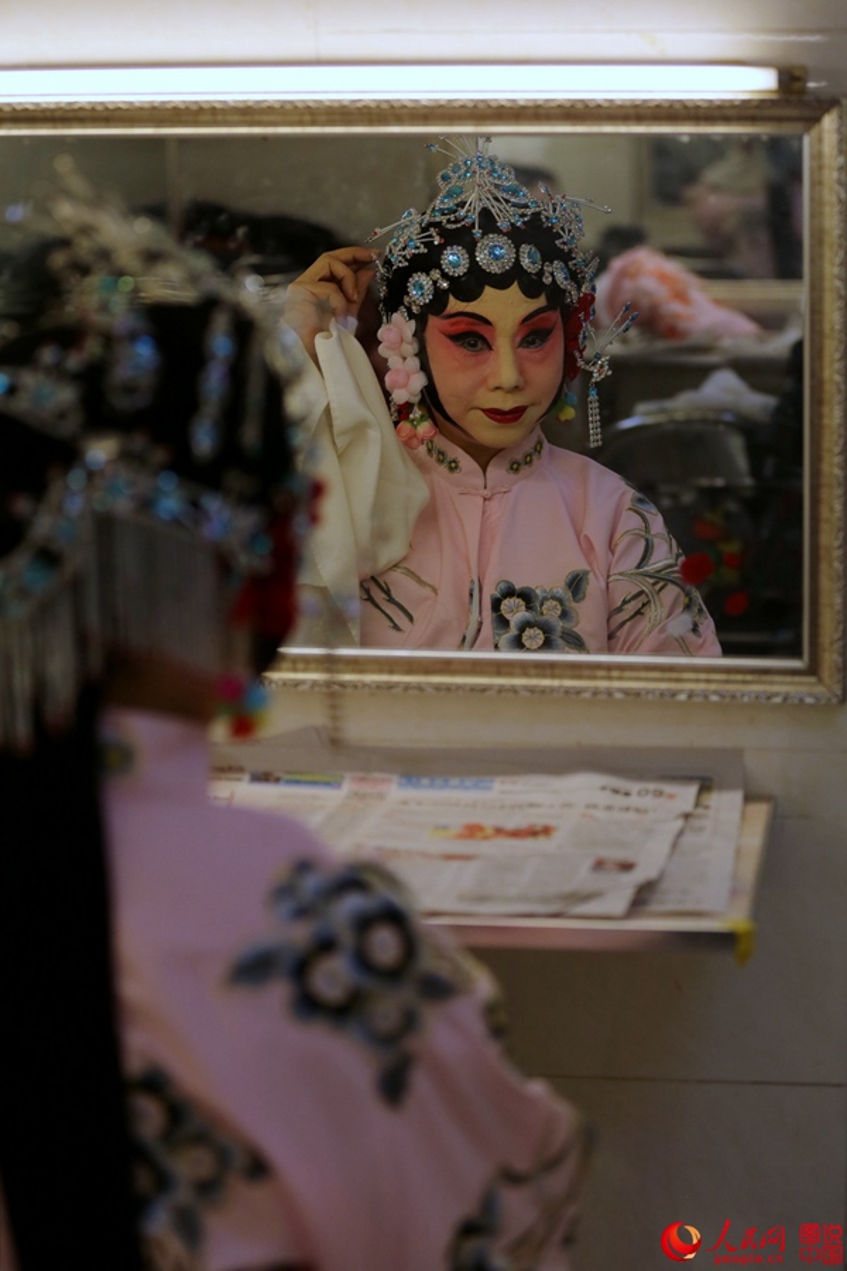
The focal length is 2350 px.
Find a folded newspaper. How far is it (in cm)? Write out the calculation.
Pixel: (520, 839)
Edges: (211, 792), (731, 860)
Size in the image = sqrt((731 - 211)^2 + (860 - 792)^2) = 524 px
Physical size ≈ 48.0 cm
Distance from the camera = focal length * physical size / size in the image = 2350 * 48.0 / 524 = 215.3 cm
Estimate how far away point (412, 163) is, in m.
2.32
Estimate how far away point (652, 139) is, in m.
2.30
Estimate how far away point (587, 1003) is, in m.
2.48
